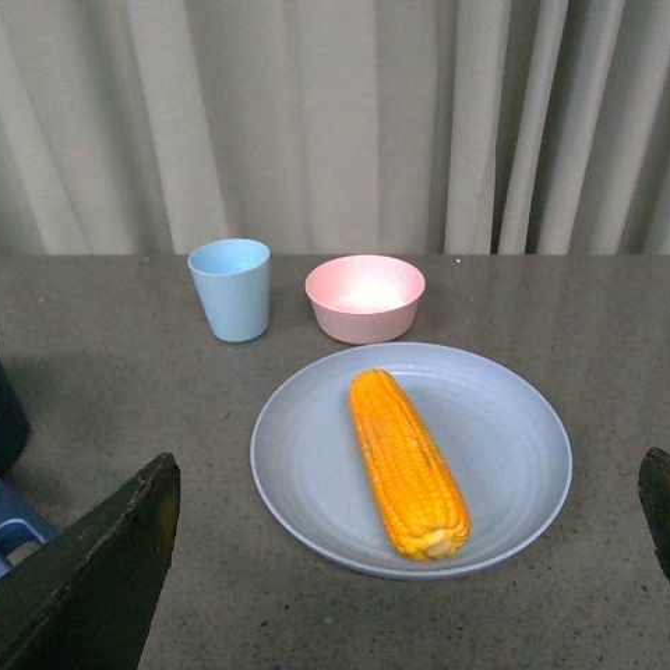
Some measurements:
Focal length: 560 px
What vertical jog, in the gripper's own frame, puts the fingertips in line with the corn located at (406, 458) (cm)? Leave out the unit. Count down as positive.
17.7
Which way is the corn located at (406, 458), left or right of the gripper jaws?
right
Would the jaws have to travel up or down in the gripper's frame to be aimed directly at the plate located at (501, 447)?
down
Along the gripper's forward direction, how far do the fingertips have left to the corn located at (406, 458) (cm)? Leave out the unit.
20.0
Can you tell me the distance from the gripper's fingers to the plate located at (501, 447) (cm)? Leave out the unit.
34.1
